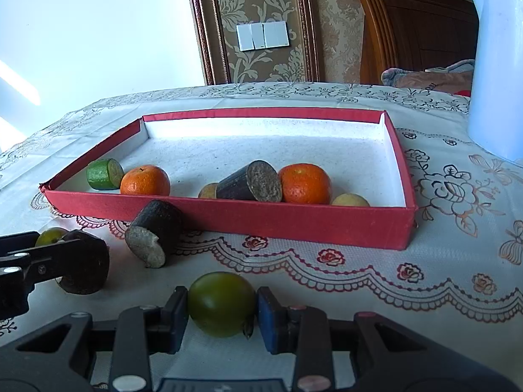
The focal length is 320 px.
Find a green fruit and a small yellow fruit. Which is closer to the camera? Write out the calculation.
Green fruit: pixel (220, 297), depth: about 12.9 cm
Small yellow fruit: pixel (347, 200), depth: about 19.4 cm
Comparison: 12.9 < 19.4
Closer: green fruit
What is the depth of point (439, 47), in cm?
100.7
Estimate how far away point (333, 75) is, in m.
1.088
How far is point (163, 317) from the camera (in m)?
0.102
